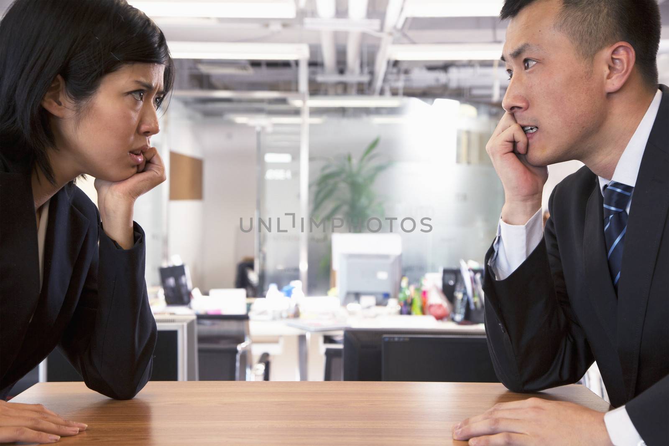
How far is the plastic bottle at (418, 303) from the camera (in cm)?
457.0
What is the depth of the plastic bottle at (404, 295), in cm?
458.2
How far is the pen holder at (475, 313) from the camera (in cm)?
416.0
